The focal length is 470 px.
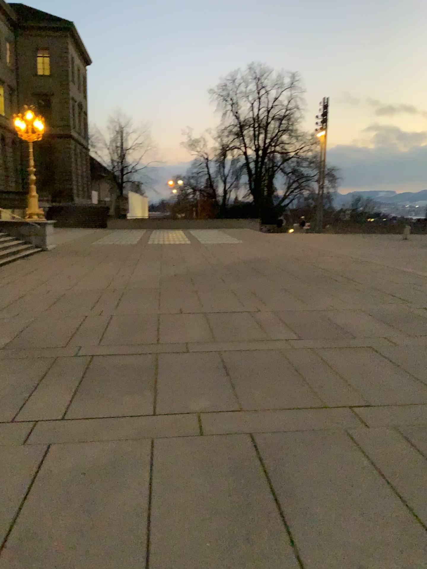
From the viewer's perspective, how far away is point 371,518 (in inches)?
103

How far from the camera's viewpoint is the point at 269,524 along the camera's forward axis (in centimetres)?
255

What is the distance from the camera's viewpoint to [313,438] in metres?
3.51

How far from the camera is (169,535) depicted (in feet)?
8.01

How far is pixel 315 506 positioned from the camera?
2.71 metres

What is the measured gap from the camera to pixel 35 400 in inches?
166

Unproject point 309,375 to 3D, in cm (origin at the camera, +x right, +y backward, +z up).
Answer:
(99, -483, -99)

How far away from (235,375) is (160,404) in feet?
3.30

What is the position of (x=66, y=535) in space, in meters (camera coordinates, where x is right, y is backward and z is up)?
(-0.76, -2.46, -1.34)

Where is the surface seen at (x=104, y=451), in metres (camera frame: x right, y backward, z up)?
(-0.76, -3.33, -1.22)

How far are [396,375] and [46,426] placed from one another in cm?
334

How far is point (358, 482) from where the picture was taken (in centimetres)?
295

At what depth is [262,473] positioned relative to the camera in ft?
10.0

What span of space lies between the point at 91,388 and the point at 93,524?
2.01 m

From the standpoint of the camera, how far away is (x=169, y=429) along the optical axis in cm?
368
